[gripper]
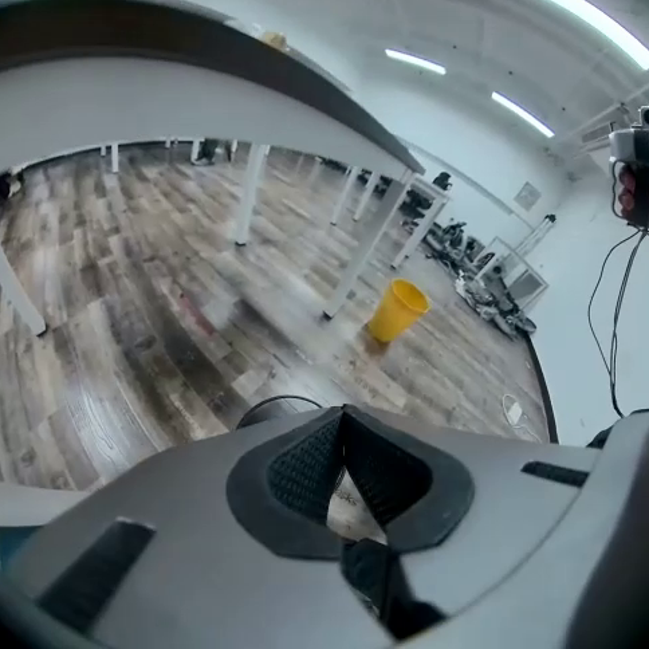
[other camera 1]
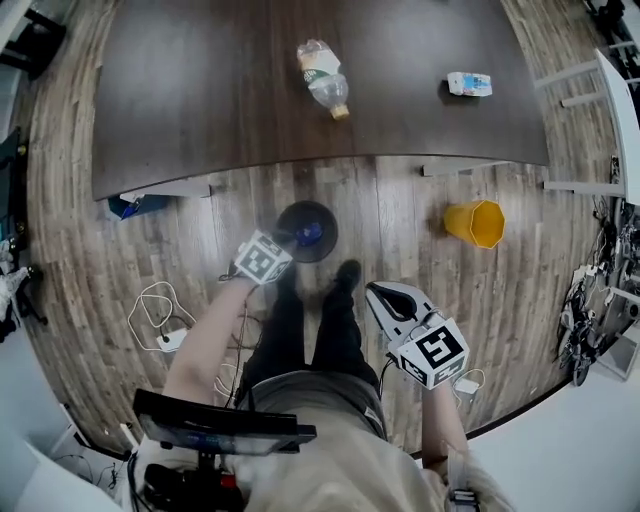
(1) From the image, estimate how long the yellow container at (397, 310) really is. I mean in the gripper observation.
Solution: 36.2 cm.
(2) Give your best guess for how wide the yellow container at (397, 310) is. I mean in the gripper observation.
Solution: 20.4 cm.
